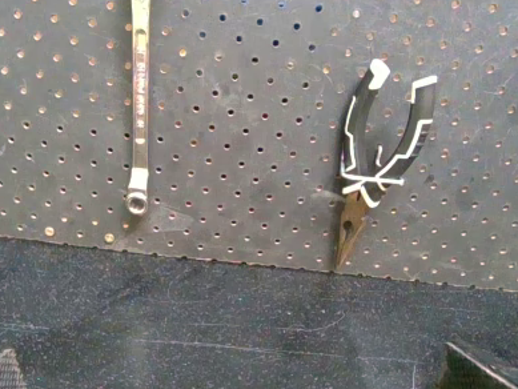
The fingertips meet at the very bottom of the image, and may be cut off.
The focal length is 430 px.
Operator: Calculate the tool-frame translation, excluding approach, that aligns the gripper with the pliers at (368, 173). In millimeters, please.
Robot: 98 millimeters right / 45 millimeters down
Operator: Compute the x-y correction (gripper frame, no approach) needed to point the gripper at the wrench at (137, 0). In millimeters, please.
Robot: 69 millimeters left / 73 millimeters up
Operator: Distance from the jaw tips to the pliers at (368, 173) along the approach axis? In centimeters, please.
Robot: 24.2 centimeters
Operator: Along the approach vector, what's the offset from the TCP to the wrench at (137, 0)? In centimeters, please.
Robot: 24.2 centimeters
